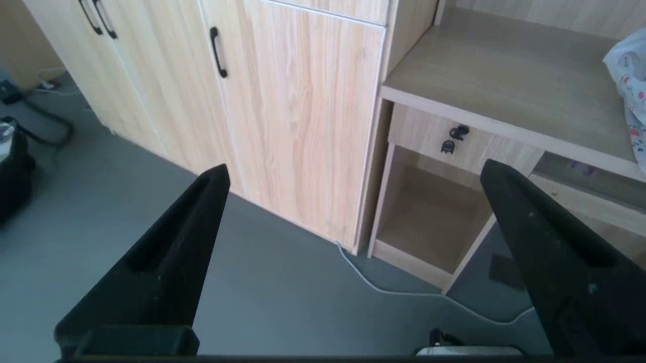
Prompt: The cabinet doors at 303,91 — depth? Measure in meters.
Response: 0.706 meters

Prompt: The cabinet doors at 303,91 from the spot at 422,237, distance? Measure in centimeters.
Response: 58.9 centimeters

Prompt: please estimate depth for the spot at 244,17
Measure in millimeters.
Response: 653 millimeters

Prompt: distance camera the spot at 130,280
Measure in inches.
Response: 3.1 inches

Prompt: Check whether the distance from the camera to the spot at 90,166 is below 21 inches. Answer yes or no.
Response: no

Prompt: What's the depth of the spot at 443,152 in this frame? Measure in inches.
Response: 25.8 inches

